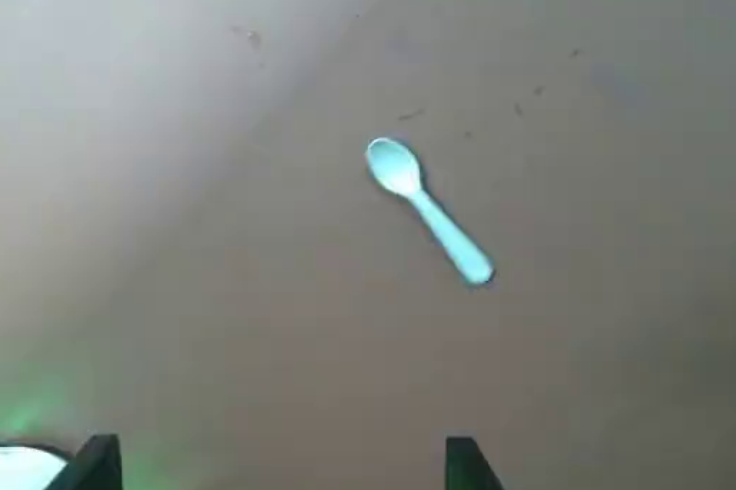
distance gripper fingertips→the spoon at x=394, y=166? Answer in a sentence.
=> The distance from the fingertips to the spoon is 332 millimeters.
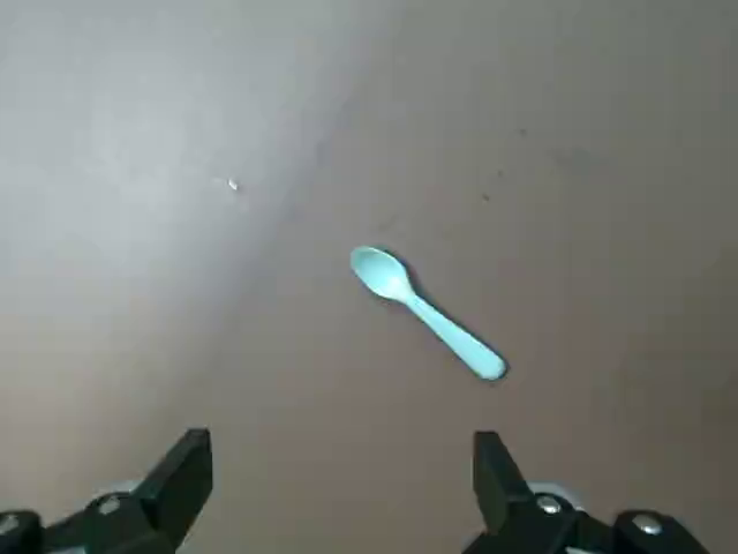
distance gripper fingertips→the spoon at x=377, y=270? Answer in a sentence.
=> The distance from the fingertips to the spoon is 240 millimeters.
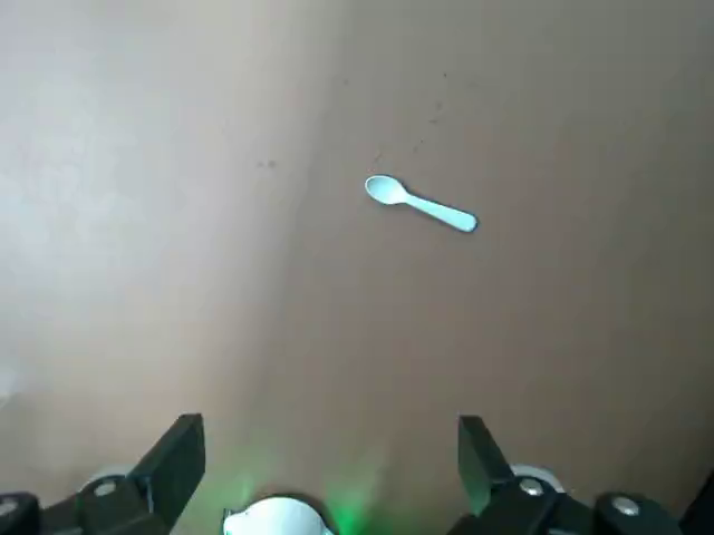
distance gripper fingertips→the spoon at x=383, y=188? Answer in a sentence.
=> The distance from the fingertips to the spoon is 433 millimeters.
